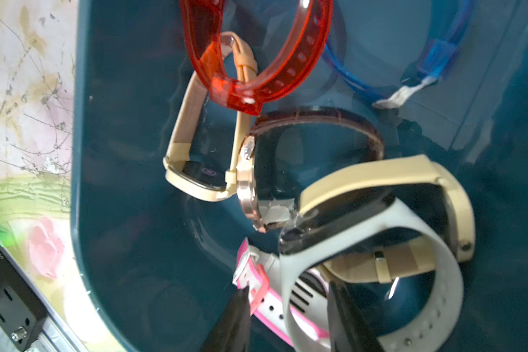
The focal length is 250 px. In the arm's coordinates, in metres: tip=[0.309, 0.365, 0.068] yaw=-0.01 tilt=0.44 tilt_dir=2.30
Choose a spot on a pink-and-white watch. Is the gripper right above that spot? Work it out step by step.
Pink-and-white watch: at (269, 304)
Spot straight below the gripper: (287, 302)
Error right in the picture ≈ -0.012 m
Error up in the picture ≈ -0.011 m
Picture right, in the arm's axes = (cos(yaw), sin(yaw)) = (cos(-0.01), sin(-0.01)) = (1.000, -0.010)
Picture up, in the arm's axes = (-sin(yaw), cos(yaw)) = (0.010, 1.000)
Move = error right × picture right + error up × picture up = -0.012 × (1.000, -0.010) + (-0.011) × (0.010, 1.000) = (-0.012, -0.011) m
Goal = tip + move = (0.309, 0.365) + (-0.012, -0.011) = (0.297, 0.354) m
Length of the move = √((-0.012)² + (-0.011)²) = 0.016 m
Lined up (within 0.02 m)? 0.016 < 0.02, so yes
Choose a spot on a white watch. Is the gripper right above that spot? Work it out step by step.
White watch: at (409, 346)
Spot straight below the gripper: (287, 302)
Error right in the picture ≈ 0.046 m
Error up in the picture ≈ -0.018 m
Picture right, in the arm's axes = (cos(yaw), sin(yaw)) = (cos(-0.01), sin(-0.01)) = (1.000, -0.010)
Picture up, in the arm's axes = (-sin(yaw), cos(yaw)) = (0.010, 1.000)
Move = error right × picture right + error up × picture up = 0.046 × (1.000, -0.010) + (-0.018) × (0.010, 1.000) = (0.046, -0.018) m
Goal = tip + move = (0.309, 0.365) + (0.046, -0.018) = (0.355, 0.347) m
Length of the move = √(0.046² + (-0.018)²) = 0.049 m
Lined up (within 0.02 m)? 0.049 ≥ 0.02, so no
